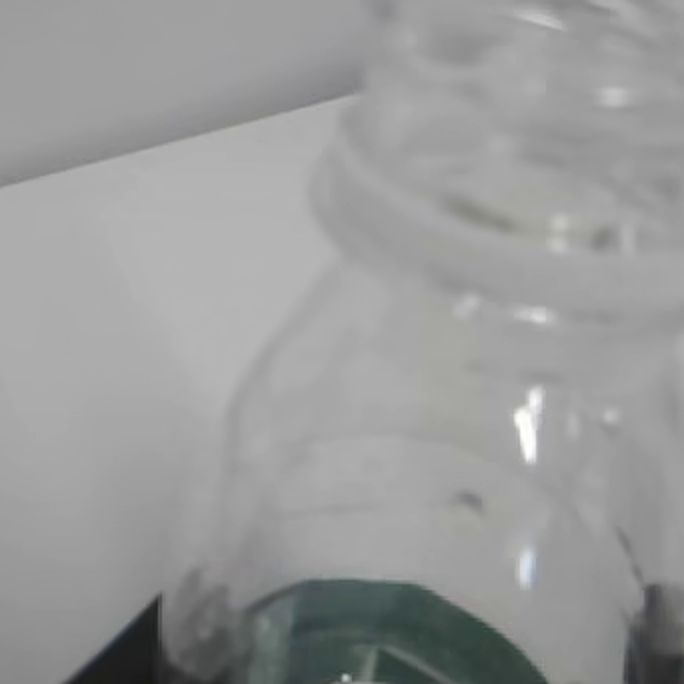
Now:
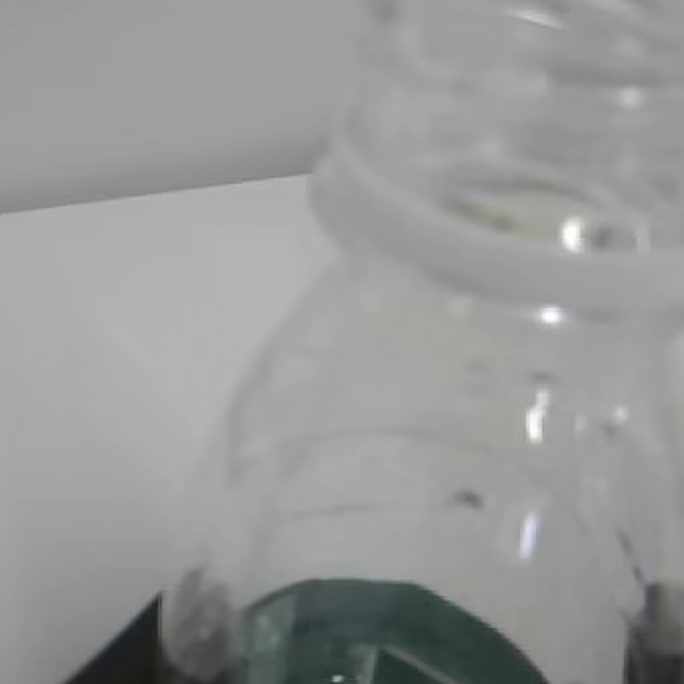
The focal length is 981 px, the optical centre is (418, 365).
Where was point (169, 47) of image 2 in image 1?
[197, 25]
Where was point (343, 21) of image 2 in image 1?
out of view
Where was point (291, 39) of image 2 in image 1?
[309, 0]
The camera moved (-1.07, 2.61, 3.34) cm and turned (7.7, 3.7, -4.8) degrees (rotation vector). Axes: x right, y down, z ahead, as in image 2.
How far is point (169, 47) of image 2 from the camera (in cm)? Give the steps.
Match in image 1: (197, 25)
Lens distortion: small
Without the rotation = (197, 25) rotated by (-7.7, -3.7, 4.8) degrees = (162, 144)
Disparity in y = 144 - 47 = 97 px
Pixels from centre = 144 - 365 = -221 px
Depth = (focal length * move down - pixels from centre * move ahead) / disparity = (981 * 2.61 - (-221) * 3.34) / 97 = (2560.41 - (-738.14)) / 97 = 3298.55 / 97 = 34.0 cm
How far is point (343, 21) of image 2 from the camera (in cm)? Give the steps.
Match in image 1: out of view, so can't triangulate
Depth by eye ≈ 36.0 cm
